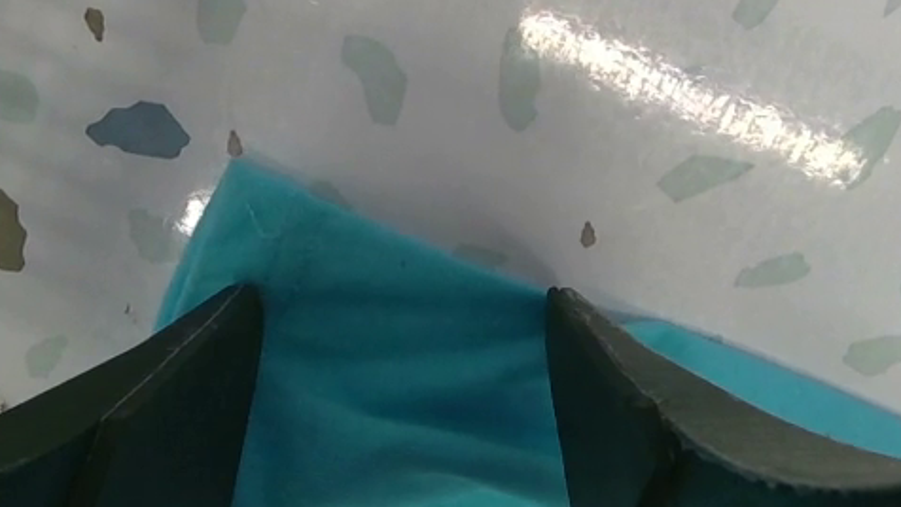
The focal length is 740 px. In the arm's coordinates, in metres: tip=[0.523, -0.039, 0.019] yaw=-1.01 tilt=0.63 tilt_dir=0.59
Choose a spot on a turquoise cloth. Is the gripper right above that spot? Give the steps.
Turquoise cloth: pixel (402, 504)
Spot straight below the gripper: (401, 299)
Offset right in the picture ~ 0.000 m
Offset up in the picture ~ -0.046 m
Picture right, in the arm's axes = (cos(yaw), sin(yaw)) = (cos(-1.01), sin(-1.01)) = (0.532, -0.847)
Picture up, in the arm's axes = (-sin(yaw), cos(yaw)) = (0.847, 0.532)
Move = offset right * picture right + offset up * picture up = 0.000 * (0.532, -0.847) + (-0.046) * (0.847, 0.532) = (-0.039, -0.024) m
Goal = tip + move = (0.523, -0.039) + (-0.039, -0.024) = (0.484, -0.063) m
Length of the move = sqrt((-0.039)**2 + (-0.024)**2) = 0.046 m
Lined up (within 0.02 m)? 0.046 >= 0.02, so no
